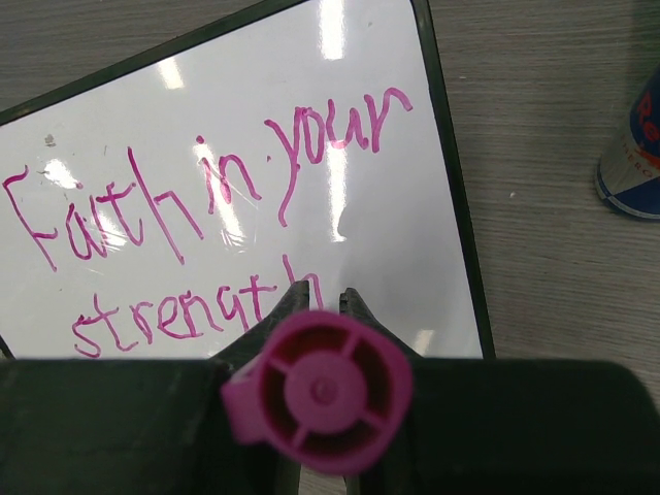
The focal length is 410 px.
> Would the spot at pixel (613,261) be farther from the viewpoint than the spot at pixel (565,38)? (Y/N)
N.
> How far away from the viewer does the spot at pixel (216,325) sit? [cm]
Around 21.3 centimetres.
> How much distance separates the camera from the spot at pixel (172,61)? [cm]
Around 16.5 centimetres.
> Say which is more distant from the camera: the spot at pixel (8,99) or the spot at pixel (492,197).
The spot at pixel (8,99).
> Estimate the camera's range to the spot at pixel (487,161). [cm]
Around 25.5 centimetres.
